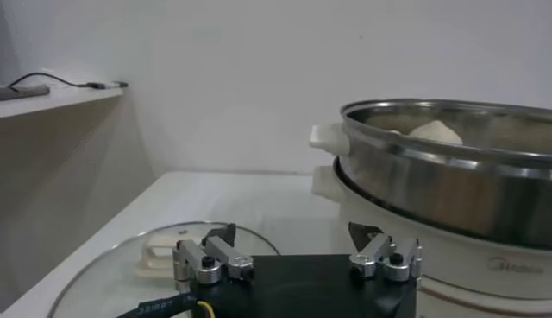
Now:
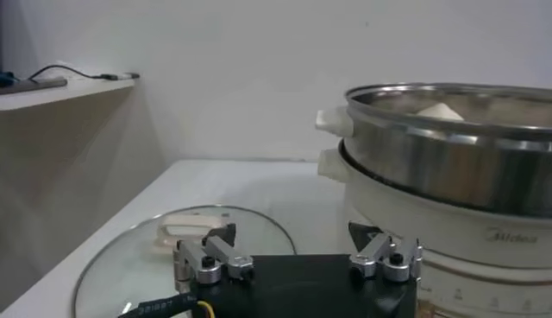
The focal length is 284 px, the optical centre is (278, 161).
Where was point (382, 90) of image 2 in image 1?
[378, 105]
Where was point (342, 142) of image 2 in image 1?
[337, 160]
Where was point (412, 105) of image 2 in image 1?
[408, 122]
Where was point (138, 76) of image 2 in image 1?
[127, 85]
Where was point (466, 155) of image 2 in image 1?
[465, 181]
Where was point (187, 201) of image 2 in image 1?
[175, 217]
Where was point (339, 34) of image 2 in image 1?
[333, 47]
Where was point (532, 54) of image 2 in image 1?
[523, 70]
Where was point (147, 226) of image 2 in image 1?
[131, 245]
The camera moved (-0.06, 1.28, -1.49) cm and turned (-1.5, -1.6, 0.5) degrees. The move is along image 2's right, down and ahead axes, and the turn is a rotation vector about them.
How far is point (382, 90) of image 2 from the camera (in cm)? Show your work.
In image 1: (378, 105)
Lens distortion: small
Corrected for the turn = (378, 105) rotated by (1.5, 1.6, -0.5) degrees = (387, 96)
Disparity in y = 96 − 90 = 6 px, too small to triangulate
Depth ≈ 42.7 cm
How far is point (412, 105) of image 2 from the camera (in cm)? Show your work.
In image 1: (408, 122)
Lens distortion: small
Corrected for the turn = (408, 122) rotated by (1.5, 1.6, -0.5) degrees = (418, 113)
Disparity in y = 113 − 105 = 8 px, too small to triangulate
Depth ≈ 43.8 cm
